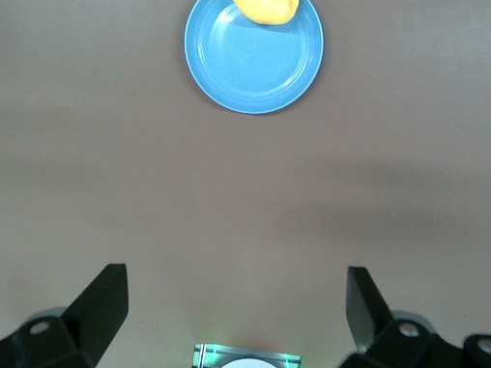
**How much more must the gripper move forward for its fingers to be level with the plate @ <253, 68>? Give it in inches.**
16.3 in

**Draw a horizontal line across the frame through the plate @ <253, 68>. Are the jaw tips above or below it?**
below

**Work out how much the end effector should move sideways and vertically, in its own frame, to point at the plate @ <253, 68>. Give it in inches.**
0.1 in to the left, 4.6 in up

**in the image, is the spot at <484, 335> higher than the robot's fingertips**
no

